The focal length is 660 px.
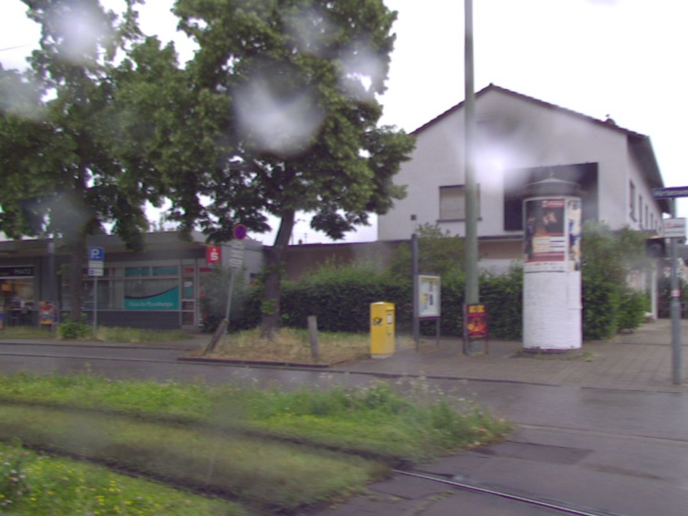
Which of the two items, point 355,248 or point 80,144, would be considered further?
point 355,248

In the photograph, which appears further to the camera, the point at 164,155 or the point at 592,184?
the point at 592,184

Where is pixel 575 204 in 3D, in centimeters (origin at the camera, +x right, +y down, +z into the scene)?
(549, -123, 1540)

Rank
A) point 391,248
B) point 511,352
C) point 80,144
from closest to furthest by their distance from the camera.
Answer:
point 511,352
point 80,144
point 391,248

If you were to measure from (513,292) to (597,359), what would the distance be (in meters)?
5.35

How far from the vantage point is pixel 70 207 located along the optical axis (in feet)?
72.0

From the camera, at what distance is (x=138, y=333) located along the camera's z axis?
24.3 meters

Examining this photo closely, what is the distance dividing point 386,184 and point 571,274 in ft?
21.7

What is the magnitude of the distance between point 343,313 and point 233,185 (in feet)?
18.6

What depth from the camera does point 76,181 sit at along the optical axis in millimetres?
22756

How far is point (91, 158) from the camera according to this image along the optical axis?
24004 millimetres

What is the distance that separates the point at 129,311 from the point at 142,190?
35.8 feet

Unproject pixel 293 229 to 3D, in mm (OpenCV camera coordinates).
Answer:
(-1417, -804, 19504)

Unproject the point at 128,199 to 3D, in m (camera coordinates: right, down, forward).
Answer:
(-7.42, -1.95, 23.94)

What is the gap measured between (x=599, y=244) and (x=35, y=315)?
1018 inches

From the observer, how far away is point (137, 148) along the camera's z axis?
20238mm

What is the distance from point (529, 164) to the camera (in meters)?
25.0

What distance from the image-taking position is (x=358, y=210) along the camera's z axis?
18.2 metres

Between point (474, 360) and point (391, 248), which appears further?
point (391, 248)

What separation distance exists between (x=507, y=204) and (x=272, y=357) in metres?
12.7

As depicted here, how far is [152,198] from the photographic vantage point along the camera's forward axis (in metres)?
24.7

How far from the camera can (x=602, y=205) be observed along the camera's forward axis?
2356cm

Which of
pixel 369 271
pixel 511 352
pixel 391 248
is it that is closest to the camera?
pixel 511 352
